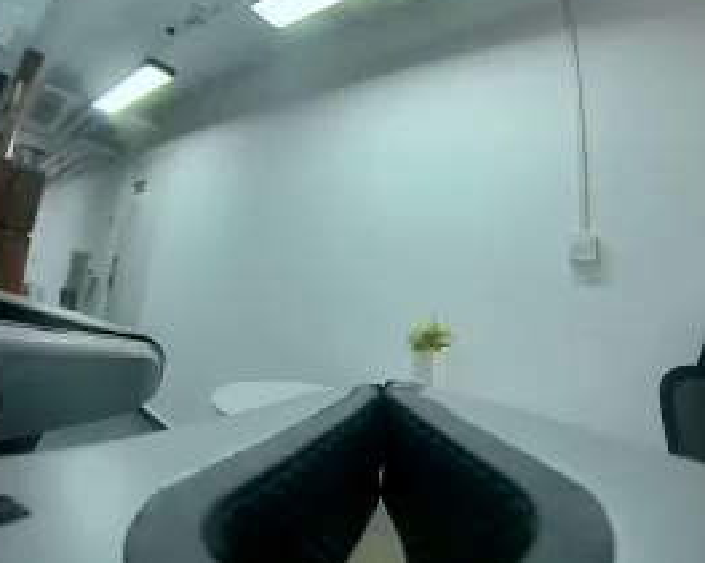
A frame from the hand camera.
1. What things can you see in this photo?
There are gripper fingers, a table, flowers in a vase, a wall box with a cable cover running up from it, ceiling lights, part of a dark chair and some brown objects at the left.
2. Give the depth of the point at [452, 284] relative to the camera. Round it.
The distance from the camera to the point at [452, 284] is 1.4 metres.
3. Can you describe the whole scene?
This is an indoor room seen from low over a pale table, with the two dark fingers of a gripper meeting at the bottom centre. Beyond them, a small bunch of flowers stands in front of a large plain wall. Bright rectangular lights hang from the ceiling at the upper left, and the edge of a dark chair shows at the right.
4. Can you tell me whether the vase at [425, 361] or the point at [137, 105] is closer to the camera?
Of the vase at [425, 361] and the point at [137, 105], the one in front from the camera's view is the vase at [425, 361].
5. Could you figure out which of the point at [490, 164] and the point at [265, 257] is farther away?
Of the point at [490, 164] and the point at [265, 257], the one farther from the camera is the point at [265, 257].
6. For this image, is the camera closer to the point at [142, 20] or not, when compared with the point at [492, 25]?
no
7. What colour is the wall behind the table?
The wall is white, with a slightly bluish-green tint in this light.
